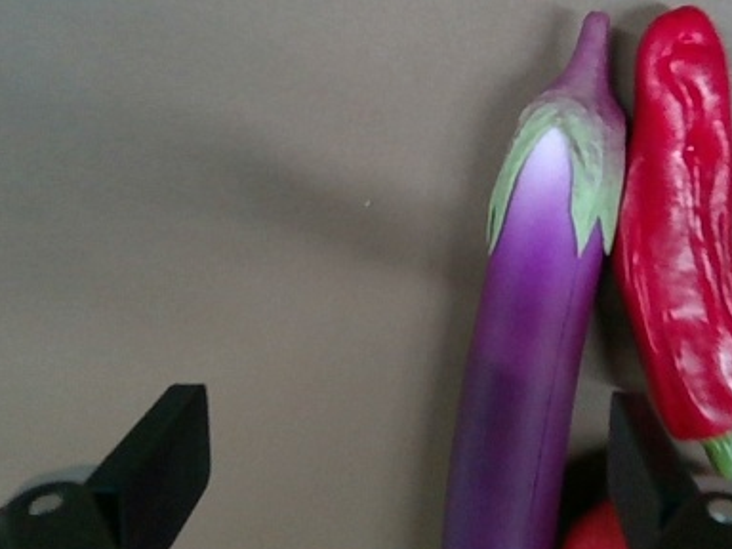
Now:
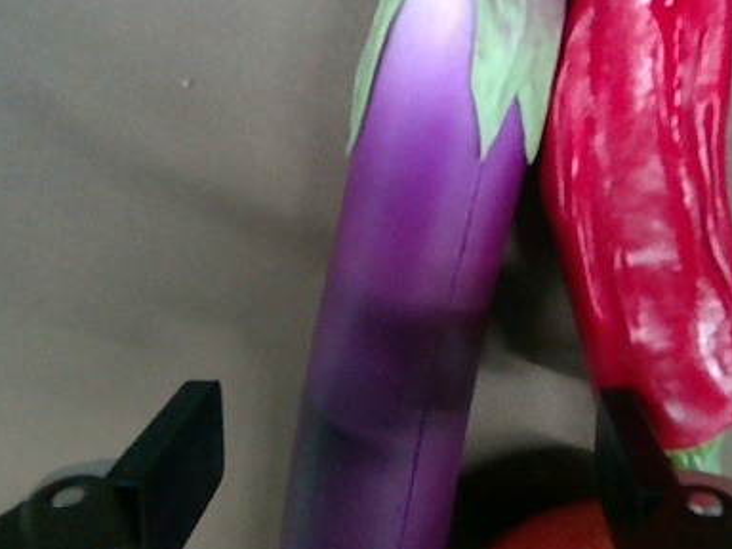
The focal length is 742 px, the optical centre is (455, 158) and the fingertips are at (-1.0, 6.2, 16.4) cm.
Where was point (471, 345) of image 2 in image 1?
[572, 376]
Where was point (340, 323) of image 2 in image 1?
[486, 365]
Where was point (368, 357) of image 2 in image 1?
[506, 388]
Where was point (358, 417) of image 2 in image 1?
[499, 432]
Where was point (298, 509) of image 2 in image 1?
[456, 505]
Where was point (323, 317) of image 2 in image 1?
[473, 359]
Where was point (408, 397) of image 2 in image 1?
[533, 419]
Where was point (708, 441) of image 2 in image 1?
[731, 431]
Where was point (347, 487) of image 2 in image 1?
[492, 483]
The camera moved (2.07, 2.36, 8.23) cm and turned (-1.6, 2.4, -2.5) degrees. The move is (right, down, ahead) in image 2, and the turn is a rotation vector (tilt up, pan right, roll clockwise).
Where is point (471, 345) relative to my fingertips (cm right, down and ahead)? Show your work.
Match in image 1: (572, 376)
Lens distortion: small
With the camera's turn undone = (572, 376) rotated by (1.6, -2.4, 2.5) degrees = (531, 357)
Parallax in x = 531 - 471 = 60 px
Pixels from centre = 531 - 455 = 76 px
Depth = (focal length * move right - pixels from centre * move ahead) / parallax = (742 * 2.07 - 76 * 8.23) / 60 = (1535.94 - 625.48) / 60 = 910.46 / 60 = 15.2 cm
Right of the camera = (x - centre x) * depth / focal length = (471 - 455) * 15.2 / 742 = 0.3 cm
Down from the camera = (y - centre y) * depth / focal length = (345 - 158) * 15.2 / 742 = 3.8 cm
Offset = (right, down, depth) - fingertips = (0.3, 3.8, 15.2) - (-1.0, 6.2, 16.4) = (1.3, -2.4, -1.2) cm
Between the fingers? no
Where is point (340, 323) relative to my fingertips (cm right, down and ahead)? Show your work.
Match in image 1: (486, 365)
Lens distortion: small
With the camera's turn undone = (486, 365) rotated by (1.6, -2.4, 2.5) degrees = (446, 343)
Parallax in x = 446 - 340 = 106 px
Pixels from centre = 446 - 455 = -9 px
Depth = (focal length * move right - pixels from centre * move ahead) / parallax = (742 * 2.07 - (-9) * 8.23) / 106 = (1535.94 - (-74.07)) / 106 = 1610.01 / 106 = 15.2 cm
Right of the camera = (x - centre x) * depth / focal length = (340 - 455) * 15.2 / 742 = -2.4 cm
Down from the camera = (y - centre y) * depth / focal length = (323 - 158) * 15.2 / 742 = 3.4 cm
Offset = (right, down, depth) - fingertips = (-2.4, 3.4, 15.2) - (-1.0, 6.2, 16.4) = (-1.4, -2.8, -1.2) cm
Between the fingers? no
